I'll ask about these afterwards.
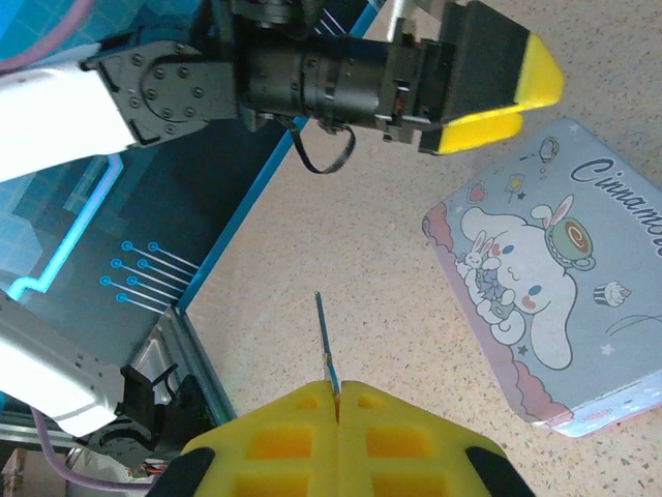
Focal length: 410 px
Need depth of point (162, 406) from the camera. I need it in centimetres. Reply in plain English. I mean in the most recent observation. The depth is 49.4 centimeters.
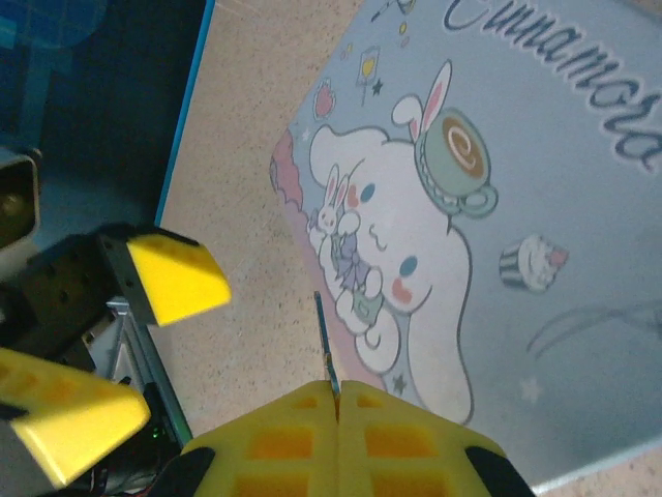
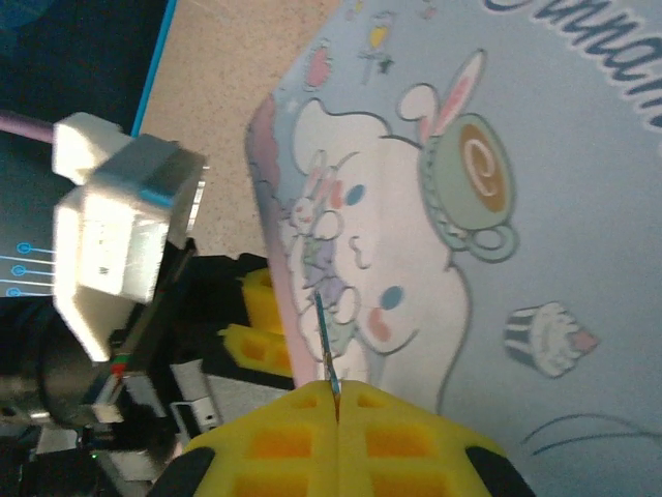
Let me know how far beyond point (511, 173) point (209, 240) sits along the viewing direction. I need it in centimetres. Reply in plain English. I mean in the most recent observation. Roughly 26.3 centimeters farther from the camera.
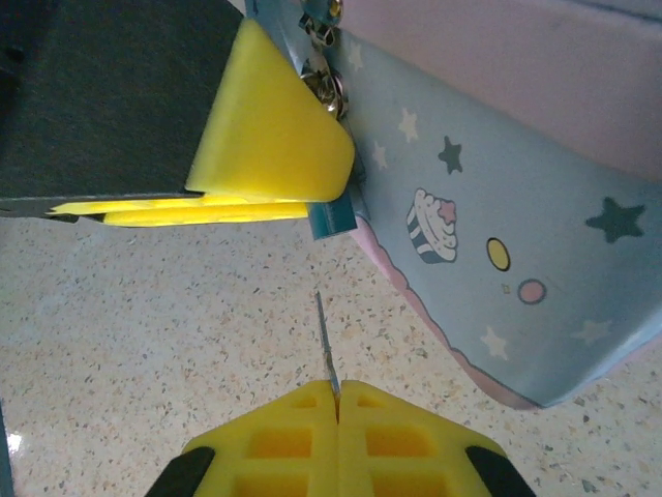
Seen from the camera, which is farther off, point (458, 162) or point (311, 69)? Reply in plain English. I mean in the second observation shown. Point (311, 69) is the more distant one.
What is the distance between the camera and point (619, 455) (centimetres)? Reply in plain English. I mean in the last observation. 13.3 centimeters or so.
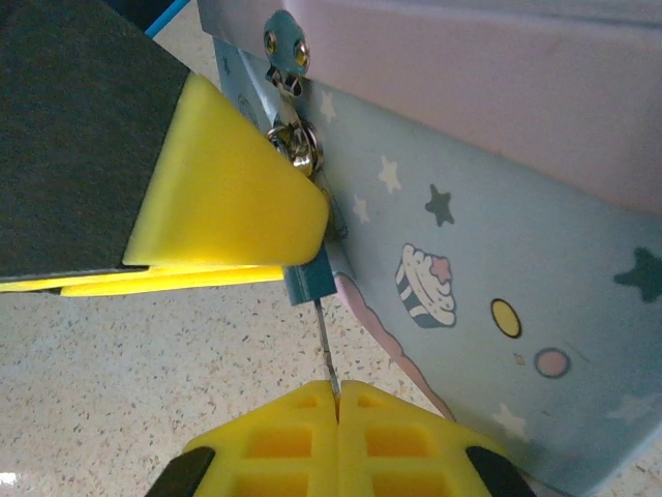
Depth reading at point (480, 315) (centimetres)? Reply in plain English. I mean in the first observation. About 26.0 centimeters from the camera.
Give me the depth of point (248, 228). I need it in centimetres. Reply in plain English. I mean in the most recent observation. Maybe 7.6 centimeters.
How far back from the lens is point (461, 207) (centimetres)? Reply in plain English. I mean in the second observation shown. Approximately 11.7 centimeters.
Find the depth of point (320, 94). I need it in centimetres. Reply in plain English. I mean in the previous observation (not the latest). Somewhere near 11.1 centimeters.
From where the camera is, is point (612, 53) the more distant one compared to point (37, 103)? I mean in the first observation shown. yep
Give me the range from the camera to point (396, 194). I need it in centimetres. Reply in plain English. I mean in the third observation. 11.2 centimeters.
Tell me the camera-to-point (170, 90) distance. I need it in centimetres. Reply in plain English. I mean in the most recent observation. The depth is 6.7 centimeters.
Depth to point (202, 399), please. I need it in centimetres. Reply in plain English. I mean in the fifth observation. Looks like 21.8 centimeters.
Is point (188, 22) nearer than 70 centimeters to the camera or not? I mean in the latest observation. yep
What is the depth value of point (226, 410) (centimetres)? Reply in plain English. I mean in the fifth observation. Point (226, 410) sits about 20.8 centimeters away.
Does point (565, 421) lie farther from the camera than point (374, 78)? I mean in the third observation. nope
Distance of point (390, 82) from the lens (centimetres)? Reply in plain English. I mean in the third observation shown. Close to 12.0 centimeters.
